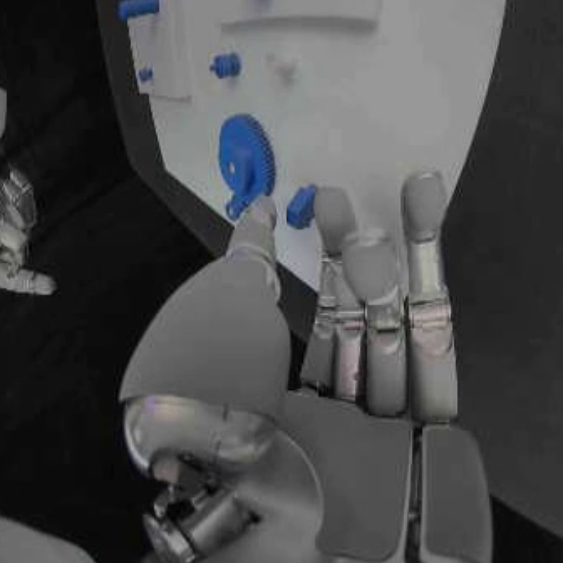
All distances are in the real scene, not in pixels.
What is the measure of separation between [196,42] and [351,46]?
0.470 feet

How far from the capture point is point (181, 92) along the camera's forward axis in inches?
7.22

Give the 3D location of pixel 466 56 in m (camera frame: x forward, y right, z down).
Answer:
(0.053, 0.074, -0.071)

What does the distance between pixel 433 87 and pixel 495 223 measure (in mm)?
65

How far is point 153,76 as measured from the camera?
0.661 feet

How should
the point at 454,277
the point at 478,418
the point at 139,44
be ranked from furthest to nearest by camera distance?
the point at 139,44 > the point at 478,418 > the point at 454,277

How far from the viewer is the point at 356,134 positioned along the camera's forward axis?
0.11 m

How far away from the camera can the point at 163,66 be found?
0.595 feet

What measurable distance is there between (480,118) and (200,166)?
10.30 inches

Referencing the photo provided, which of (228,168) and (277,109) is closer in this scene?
(277,109)

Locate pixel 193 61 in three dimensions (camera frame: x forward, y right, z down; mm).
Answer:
(159, -82, -158)

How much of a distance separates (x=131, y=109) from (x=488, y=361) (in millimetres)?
659

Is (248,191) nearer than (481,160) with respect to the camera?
No

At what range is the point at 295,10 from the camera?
8.0 cm

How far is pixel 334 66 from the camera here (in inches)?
3.67

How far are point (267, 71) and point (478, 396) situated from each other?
0.25 m

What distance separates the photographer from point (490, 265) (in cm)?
9.5

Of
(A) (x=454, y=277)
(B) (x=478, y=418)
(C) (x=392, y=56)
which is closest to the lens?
(C) (x=392, y=56)

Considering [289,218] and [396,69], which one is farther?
[289,218]

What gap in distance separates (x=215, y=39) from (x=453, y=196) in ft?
0.61

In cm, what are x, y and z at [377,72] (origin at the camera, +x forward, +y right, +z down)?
(8.2, 4.4, -7.8)

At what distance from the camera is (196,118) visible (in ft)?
0.66

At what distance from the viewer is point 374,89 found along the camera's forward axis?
0.286ft
